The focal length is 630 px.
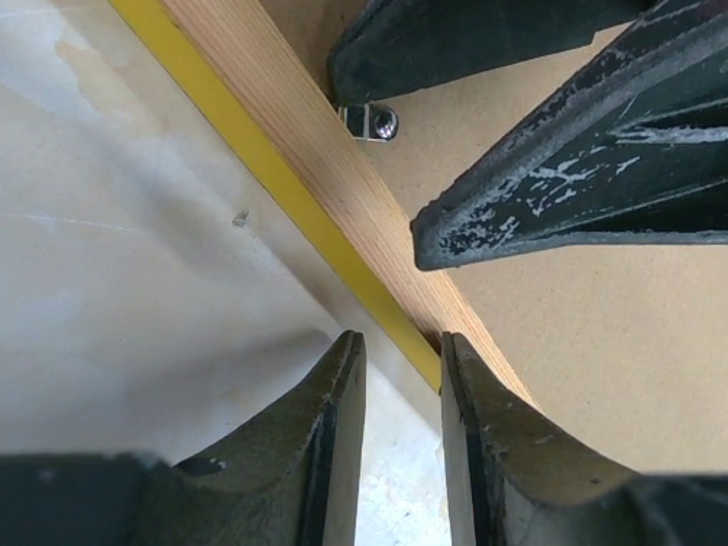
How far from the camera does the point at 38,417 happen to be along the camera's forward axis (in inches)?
4.69

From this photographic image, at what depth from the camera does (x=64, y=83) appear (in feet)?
0.366

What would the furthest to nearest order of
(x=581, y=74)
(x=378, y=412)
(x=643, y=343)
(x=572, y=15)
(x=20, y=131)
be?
(x=643, y=343) > (x=378, y=412) > (x=572, y=15) > (x=20, y=131) > (x=581, y=74)

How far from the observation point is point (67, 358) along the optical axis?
12.0 cm

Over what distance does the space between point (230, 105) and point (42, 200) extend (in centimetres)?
3.8

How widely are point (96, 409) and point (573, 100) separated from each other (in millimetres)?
103

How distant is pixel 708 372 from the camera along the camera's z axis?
0.852 feet

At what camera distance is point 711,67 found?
3.33 inches

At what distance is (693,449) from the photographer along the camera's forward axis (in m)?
0.262

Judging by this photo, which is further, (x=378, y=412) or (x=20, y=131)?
(x=378, y=412)

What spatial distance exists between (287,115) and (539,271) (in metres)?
0.102

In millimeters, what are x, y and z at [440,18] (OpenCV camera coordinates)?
(15, -50, 121)

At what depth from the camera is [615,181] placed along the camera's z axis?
0.325ft

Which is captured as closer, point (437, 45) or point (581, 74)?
point (581, 74)

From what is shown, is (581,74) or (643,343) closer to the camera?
(581,74)

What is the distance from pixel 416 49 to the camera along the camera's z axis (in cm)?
12.6

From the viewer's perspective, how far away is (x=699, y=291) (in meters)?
0.245

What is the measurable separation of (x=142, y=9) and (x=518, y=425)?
9.5 centimetres

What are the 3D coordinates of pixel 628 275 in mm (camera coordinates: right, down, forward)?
(93, 1, 215)

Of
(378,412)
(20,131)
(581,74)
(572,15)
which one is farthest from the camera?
(378,412)

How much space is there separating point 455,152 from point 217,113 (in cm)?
6.4

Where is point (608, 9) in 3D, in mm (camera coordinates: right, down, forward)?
(53, -58, 132)

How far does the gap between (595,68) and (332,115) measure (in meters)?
0.054
